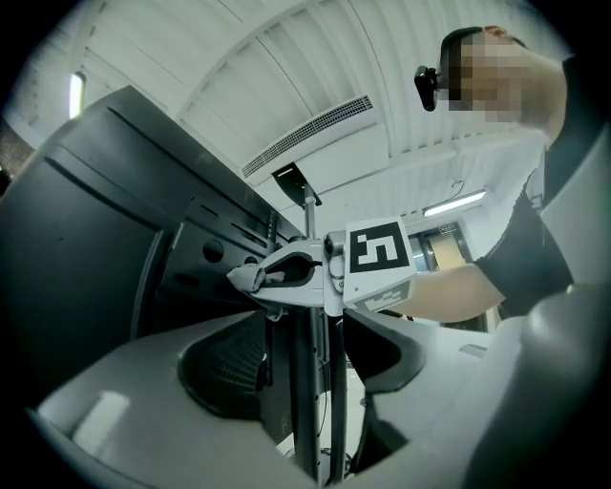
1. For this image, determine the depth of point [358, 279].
0.12 m
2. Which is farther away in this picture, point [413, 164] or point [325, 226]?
point [325, 226]
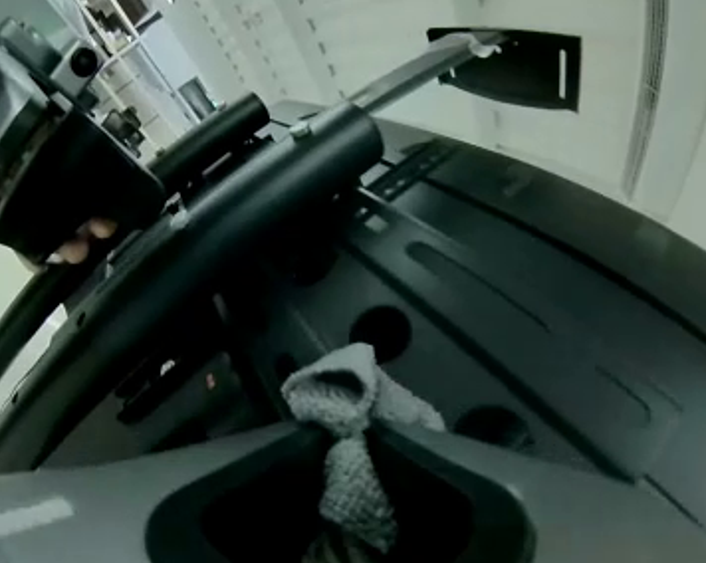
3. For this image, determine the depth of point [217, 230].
0.16 m
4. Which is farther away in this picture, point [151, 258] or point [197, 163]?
point [197, 163]
